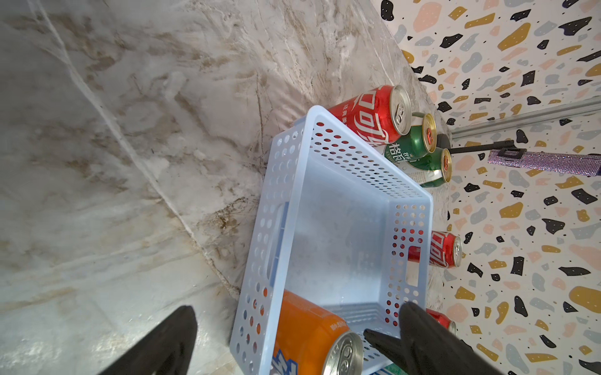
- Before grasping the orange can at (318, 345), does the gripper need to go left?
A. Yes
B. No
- B.
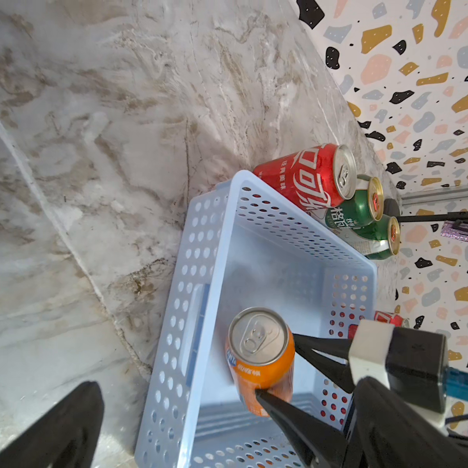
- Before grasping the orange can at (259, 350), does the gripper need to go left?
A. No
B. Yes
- A.
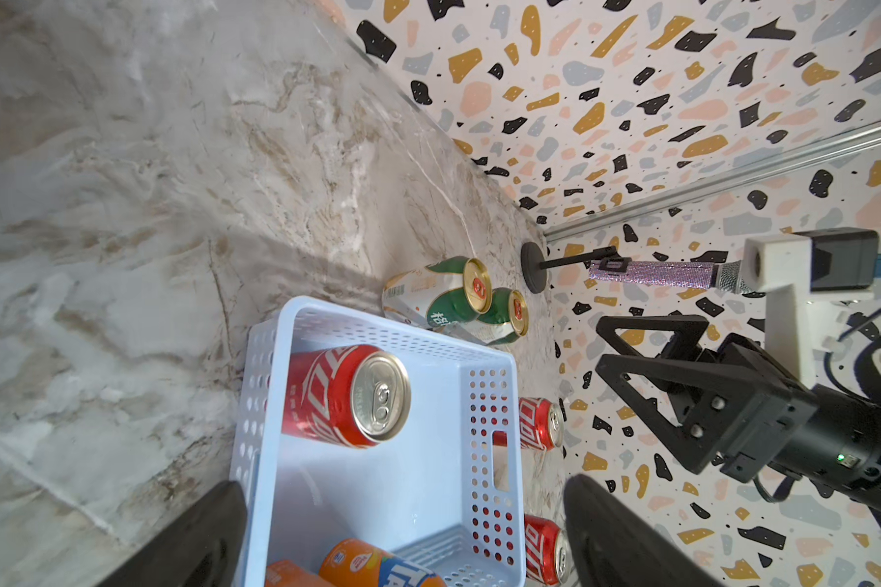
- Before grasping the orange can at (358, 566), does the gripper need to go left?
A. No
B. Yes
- B.
